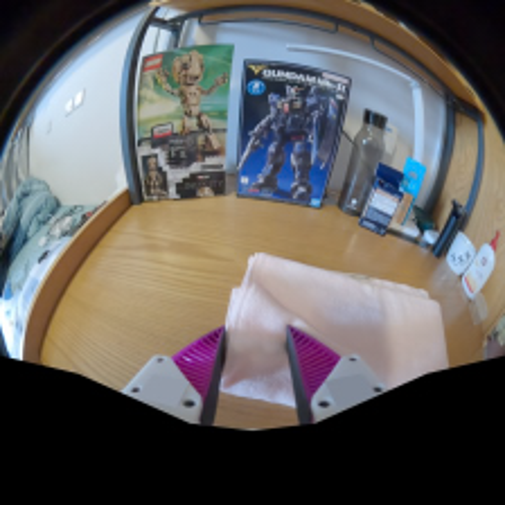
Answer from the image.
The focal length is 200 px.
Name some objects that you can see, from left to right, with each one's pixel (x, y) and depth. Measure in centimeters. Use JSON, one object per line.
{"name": "blue Gundam model box", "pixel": [291, 113], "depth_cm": 28.3}
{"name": "gray transparent bottle", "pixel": [368, 147], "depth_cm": 31.8}
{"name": "dark blue small box", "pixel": [384, 199], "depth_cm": 32.4}

